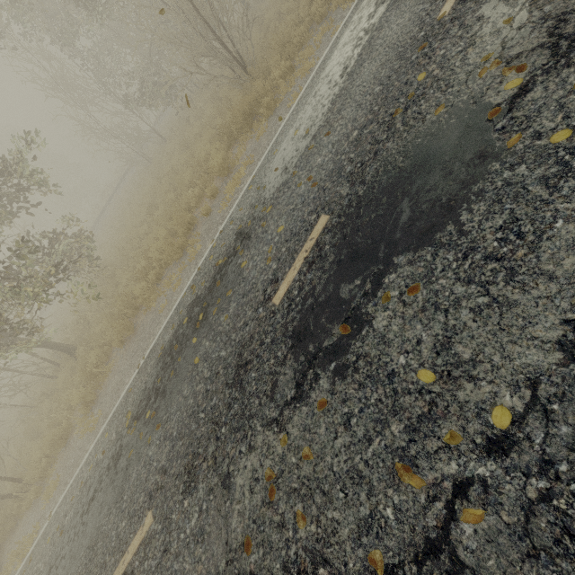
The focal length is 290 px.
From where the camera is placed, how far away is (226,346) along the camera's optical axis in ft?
15.1

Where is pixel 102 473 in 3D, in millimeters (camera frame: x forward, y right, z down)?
(5797, -3723, 3759)

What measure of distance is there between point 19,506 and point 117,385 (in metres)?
5.56

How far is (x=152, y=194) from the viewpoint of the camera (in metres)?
15.7

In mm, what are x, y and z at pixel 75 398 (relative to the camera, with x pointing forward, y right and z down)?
(8484, -6270, 3274)

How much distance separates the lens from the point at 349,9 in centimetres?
778

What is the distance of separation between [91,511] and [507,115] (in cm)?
881

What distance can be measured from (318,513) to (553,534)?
167 centimetres

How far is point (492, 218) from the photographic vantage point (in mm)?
2613

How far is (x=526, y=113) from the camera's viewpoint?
2.80m

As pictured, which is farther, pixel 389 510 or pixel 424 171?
pixel 424 171

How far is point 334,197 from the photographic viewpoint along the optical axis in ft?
14.0

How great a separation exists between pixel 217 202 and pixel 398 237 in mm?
6649

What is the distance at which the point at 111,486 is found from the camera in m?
5.28

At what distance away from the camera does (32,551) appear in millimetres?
6762

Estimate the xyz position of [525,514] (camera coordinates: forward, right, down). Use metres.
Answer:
(1.78, 1.47, 1.40)

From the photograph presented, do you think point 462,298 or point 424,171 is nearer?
point 462,298

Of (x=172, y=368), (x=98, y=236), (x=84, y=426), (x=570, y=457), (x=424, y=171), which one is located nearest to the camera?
(x=570, y=457)

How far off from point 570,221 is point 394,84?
3463mm

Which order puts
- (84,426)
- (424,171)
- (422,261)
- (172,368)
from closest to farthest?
(422,261) < (424,171) < (172,368) < (84,426)

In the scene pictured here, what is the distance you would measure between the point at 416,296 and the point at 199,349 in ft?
12.7

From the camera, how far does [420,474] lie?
2.20 meters

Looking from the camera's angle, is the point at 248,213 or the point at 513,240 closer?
the point at 513,240
